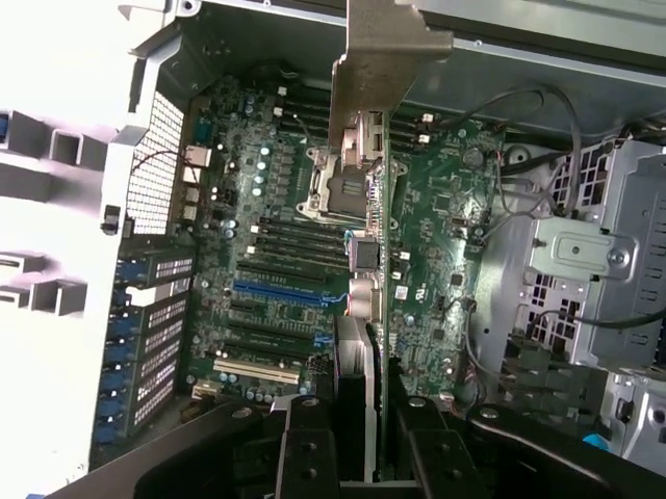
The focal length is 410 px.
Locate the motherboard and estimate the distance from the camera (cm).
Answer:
[437, 230], 41.7 cm

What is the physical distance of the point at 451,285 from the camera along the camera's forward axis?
1.377 ft

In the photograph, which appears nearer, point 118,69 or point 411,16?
point 411,16

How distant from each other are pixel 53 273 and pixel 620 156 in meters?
0.556

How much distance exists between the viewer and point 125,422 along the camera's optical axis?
0.314 metres

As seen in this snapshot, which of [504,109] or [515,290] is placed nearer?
[504,109]

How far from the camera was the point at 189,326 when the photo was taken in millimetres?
421

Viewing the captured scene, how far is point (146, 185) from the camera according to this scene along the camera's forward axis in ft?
1.065

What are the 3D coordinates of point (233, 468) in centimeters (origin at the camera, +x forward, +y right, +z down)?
(9.8, -2.4, 5.2)

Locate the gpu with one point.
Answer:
(364, 224)

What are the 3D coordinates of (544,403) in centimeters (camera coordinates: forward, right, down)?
(34.9, 18.3, 12.8)

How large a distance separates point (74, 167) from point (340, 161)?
281mm

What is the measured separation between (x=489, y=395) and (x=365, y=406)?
0.356 m

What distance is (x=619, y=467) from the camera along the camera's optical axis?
0.273ft

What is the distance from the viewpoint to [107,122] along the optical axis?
429 millimetres

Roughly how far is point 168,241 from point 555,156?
0.398m

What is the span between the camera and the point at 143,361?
0.326m

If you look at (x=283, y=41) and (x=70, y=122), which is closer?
(x=283, y=41)

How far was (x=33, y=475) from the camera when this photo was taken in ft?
1.451
